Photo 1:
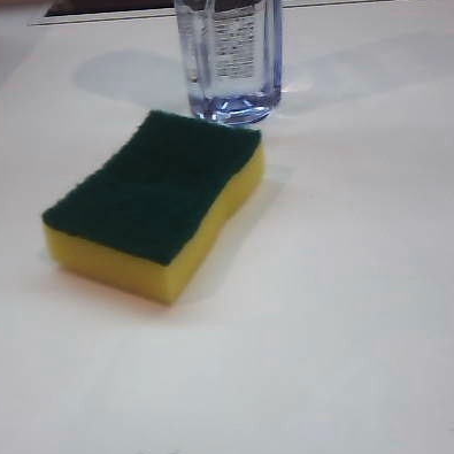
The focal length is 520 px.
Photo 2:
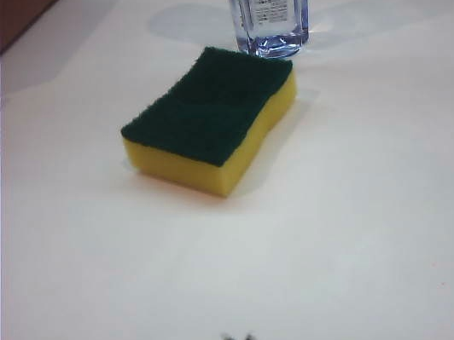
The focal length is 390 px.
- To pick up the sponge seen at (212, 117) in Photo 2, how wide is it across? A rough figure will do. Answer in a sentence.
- That'd be about 7 cm.
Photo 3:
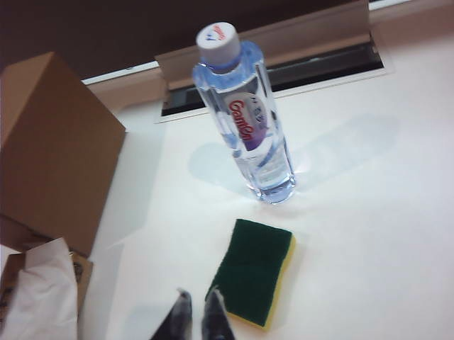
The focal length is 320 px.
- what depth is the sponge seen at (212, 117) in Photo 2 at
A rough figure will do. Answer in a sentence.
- The camera is 24 cm from the sponge seen at (212, 117) in Photo 2.
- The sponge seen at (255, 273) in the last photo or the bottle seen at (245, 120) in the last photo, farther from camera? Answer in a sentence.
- I think the sponge.
